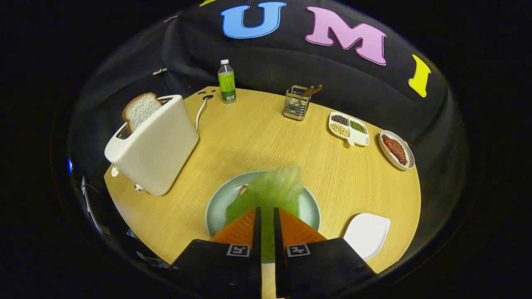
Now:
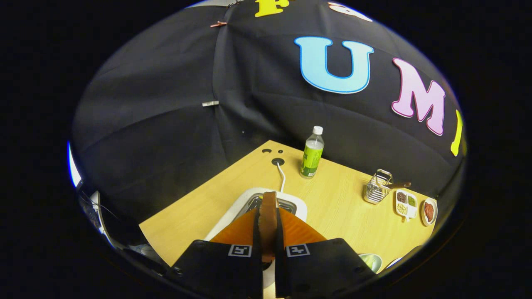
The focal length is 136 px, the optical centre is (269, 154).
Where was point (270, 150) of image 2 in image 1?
[205, 91]
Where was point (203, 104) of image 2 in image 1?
[154, 72]
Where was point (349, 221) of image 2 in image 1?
[257, 131]
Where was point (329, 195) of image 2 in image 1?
[242, 113]
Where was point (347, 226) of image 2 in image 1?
[253, 135]
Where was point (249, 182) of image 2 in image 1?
hidden
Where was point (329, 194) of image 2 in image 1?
[243, 113]
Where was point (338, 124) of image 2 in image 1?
[258, 60]
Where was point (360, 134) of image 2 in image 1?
[280, 64]
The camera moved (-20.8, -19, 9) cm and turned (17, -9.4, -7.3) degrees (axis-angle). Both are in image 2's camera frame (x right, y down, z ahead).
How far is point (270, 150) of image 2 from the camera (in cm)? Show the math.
Same point in image 1: (205, 91)
Lens distortion: too large to triangulate
Depth ≈ 69.6 cm
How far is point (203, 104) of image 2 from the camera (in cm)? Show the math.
Same point in image 1: (154, 72)
Lens distortion: too large to triangulate
Depth ≈ 65.1 cm
